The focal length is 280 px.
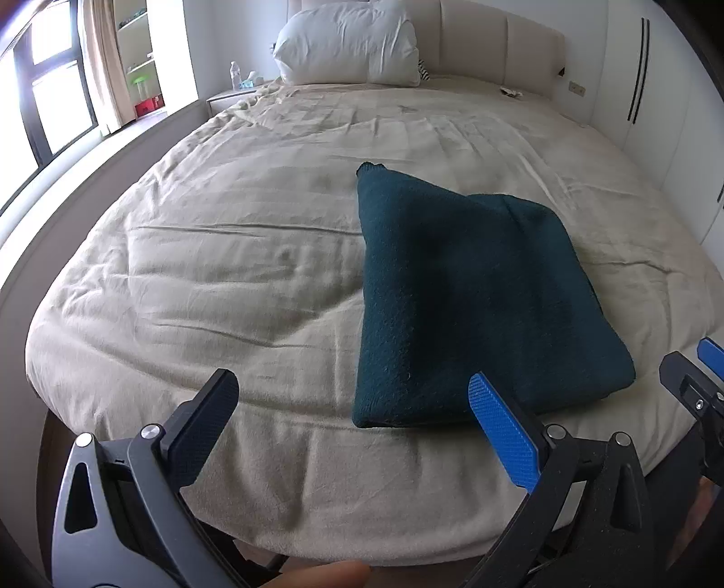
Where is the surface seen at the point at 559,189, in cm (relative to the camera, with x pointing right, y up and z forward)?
(36.0, 17.8, 36.7)

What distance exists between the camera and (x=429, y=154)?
1.376 ft

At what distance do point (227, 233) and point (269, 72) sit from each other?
1.878 metres

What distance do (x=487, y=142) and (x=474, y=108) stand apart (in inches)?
14.74

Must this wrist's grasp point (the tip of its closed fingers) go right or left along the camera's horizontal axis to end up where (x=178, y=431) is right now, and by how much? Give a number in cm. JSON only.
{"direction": "left", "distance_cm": 5.0}

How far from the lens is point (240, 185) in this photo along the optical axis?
35.0 cm

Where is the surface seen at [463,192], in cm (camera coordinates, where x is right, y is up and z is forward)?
(14.8, 13.3, 33.8)

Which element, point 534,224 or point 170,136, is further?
point 170,136

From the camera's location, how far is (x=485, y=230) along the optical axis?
0.262 metres

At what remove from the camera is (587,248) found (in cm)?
26.9

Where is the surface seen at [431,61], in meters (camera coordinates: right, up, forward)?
(0.481, 1.422, 1.241)

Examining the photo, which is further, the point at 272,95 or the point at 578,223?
the point at 272,95

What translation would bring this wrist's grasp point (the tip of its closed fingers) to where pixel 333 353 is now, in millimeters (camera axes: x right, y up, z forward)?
(-14, -10, 65)

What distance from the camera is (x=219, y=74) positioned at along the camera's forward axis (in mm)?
1377

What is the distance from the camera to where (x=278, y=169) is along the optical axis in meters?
0.377

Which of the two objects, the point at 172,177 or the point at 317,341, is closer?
the point at 317,341

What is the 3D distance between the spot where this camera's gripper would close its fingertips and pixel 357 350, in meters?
0.068

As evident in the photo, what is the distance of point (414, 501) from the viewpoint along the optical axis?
0.129m

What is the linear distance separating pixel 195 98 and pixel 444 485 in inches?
83.63

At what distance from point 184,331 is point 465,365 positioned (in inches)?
8.79

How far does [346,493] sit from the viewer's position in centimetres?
13.5

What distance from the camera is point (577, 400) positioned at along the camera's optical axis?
0.151m

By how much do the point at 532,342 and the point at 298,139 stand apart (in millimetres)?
498

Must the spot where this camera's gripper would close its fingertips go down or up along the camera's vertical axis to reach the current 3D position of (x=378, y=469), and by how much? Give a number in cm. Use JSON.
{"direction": "down", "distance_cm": 7.4}

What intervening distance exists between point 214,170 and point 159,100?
1.863 m

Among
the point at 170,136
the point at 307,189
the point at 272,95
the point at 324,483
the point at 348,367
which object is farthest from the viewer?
the point at 170,136

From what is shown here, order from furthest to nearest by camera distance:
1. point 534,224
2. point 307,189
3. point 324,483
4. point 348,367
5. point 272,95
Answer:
point 272,95, point 307,189, point 534,224, point 348,367, point 324,483
